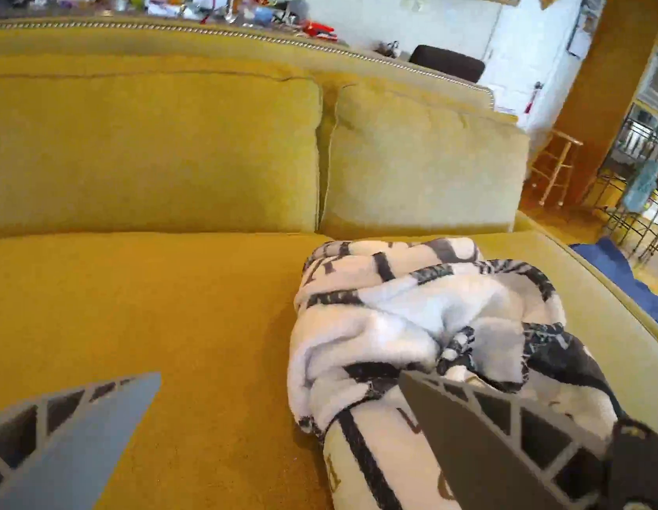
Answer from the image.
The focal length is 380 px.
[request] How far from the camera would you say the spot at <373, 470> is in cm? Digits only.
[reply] 24.6
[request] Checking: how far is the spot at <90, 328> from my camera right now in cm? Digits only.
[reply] 37.9
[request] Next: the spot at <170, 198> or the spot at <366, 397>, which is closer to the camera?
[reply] spot at <366, 397>
